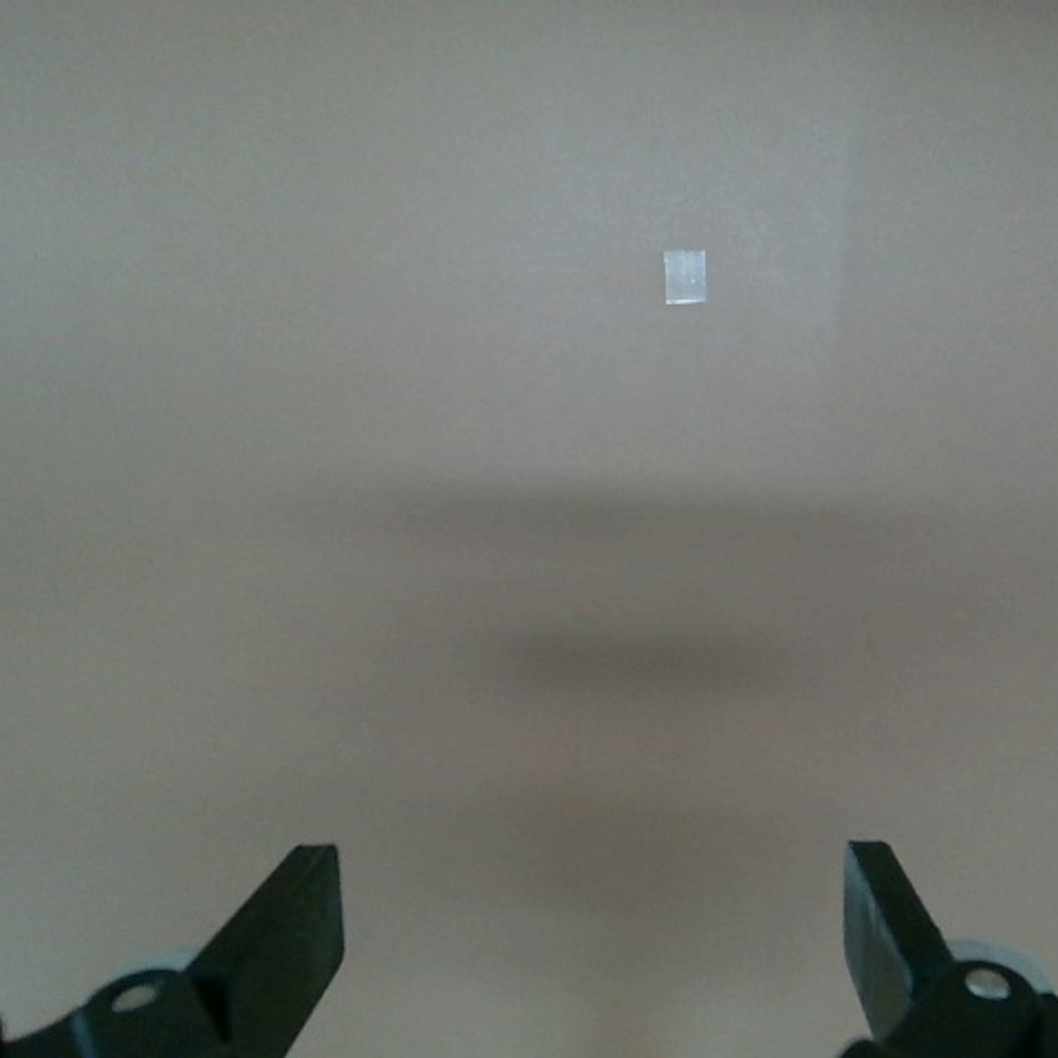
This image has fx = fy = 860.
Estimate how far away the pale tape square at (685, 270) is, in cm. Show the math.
Real size ~ 3.1 cm
Opposite edges: (685, 250), (685, 305)
Size in the image = 305 - 250 = 55 px
Depth = focal length * real size / size in the image = 860 * 3.1 / 55 = 48.5 cm
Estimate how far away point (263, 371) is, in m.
0.52
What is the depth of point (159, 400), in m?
0.52
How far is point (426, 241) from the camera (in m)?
0.50
